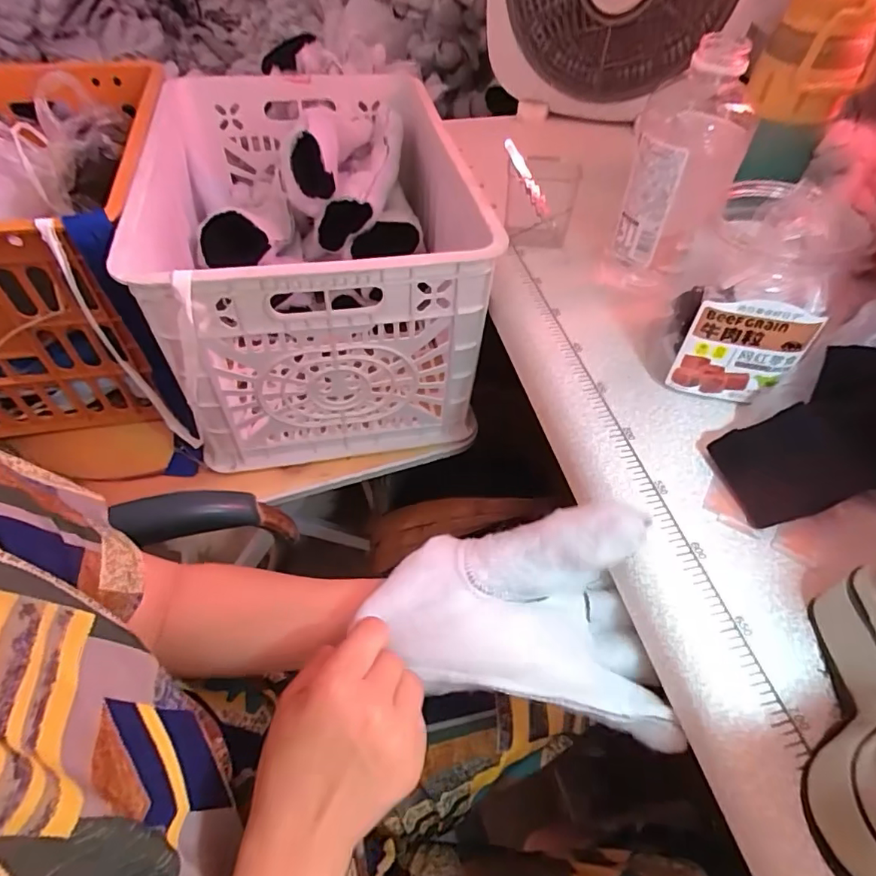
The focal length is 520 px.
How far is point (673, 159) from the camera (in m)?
0.415
